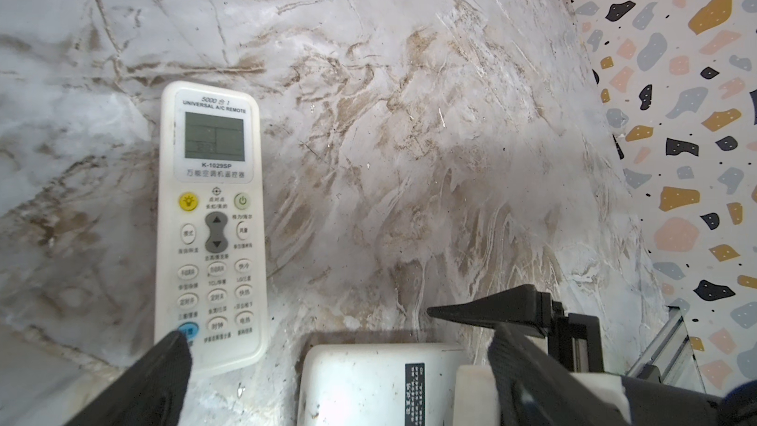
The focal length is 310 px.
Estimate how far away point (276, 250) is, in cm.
19.0
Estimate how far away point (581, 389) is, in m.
0.068
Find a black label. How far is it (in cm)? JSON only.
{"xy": [415, 369], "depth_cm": 20.3}
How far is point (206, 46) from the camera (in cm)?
19.4
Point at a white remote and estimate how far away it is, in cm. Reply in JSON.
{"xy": [210, 245], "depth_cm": 14.7}
